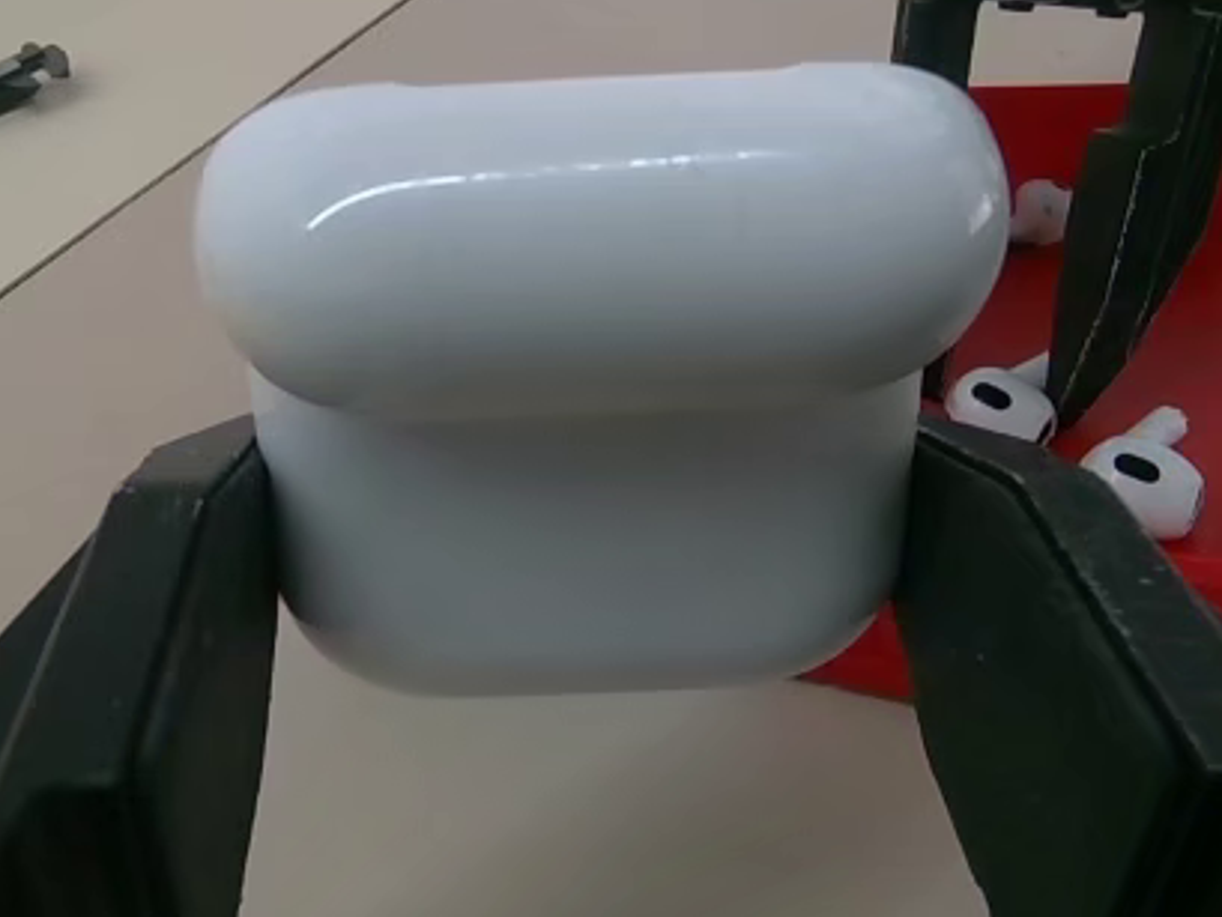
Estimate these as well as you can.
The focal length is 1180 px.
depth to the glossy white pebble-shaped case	73 millimetres
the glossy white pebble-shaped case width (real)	46 millimetres
